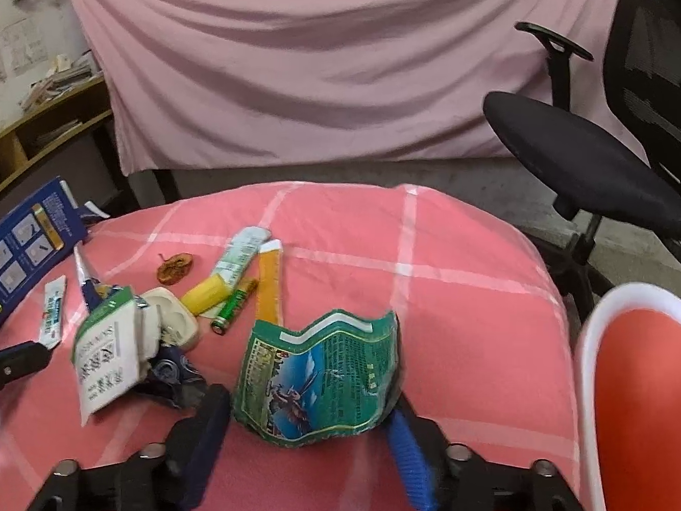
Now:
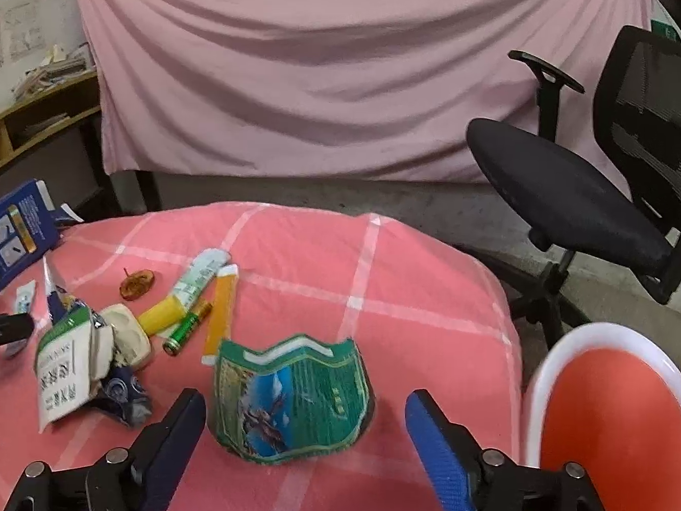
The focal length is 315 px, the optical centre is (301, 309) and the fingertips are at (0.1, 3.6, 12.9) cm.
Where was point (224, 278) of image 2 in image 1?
[267, 253]
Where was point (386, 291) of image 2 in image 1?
[433, 256]
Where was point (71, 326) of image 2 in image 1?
[112, 308]
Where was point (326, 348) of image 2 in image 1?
[364, 322]
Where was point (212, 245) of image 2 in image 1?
[250, 223]
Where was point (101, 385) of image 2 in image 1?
[150, 366]
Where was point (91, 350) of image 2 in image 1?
[137, 330]
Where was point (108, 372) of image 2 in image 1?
[157, 352]
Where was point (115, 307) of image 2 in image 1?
[154, 291]
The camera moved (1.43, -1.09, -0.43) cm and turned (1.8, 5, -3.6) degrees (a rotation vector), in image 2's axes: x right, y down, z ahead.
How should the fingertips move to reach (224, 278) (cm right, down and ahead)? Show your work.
In image 1: (267, 253)
Lens distortion: too large to triangulate
Estimated depth ≈ 20.9 cm
Right of the camera = (x − centre x) × depth ÷ focal length = (224 − 301) × 20.9 ÷ 315 = -5.1 cm
Down from the camera = (y − centre y) × depth ÷ focal length = (278 − 309) × 20.9 ÷ 315 = -2.1 cm
From the fingertips = (right, down, depth) − fingertips = (-5.1, -2.1, 20.9) − (0.1, 3.6, 12.9) = (-5.2, -5.7, 8.0) cm
Is that point where the fingertips would close? no
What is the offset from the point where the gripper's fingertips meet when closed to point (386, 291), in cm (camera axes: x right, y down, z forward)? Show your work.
In image 1: (433, 256)
Lens distortion: too large to triangulate
Estimated depth ≈ 19.7 cm
Right of the camera ≈ 5.5 cm
Down from the camera ≈ -1.2 cm
From the fingertips = (right, down, depth) − fingertips = (5.5, -1.2, 19.7) − (0.1, 3.6, 12.9) = (5.4, -4.8, 6.8) cm
Is that point where the fingertips would close? no
